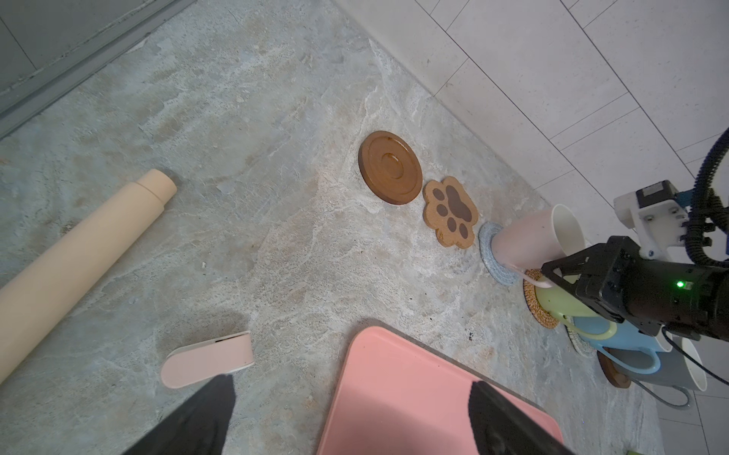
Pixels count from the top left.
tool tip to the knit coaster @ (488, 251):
41.1 centimeters
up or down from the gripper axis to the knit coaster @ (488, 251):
Down
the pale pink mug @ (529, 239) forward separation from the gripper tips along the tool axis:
28.3 centimeters
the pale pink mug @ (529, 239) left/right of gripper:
Right
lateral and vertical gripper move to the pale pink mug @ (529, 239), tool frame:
Right: 26.5 centimeters, down: 9.1 centimeters
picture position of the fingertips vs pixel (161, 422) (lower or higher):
Higher
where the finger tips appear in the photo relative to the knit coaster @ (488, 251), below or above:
Below
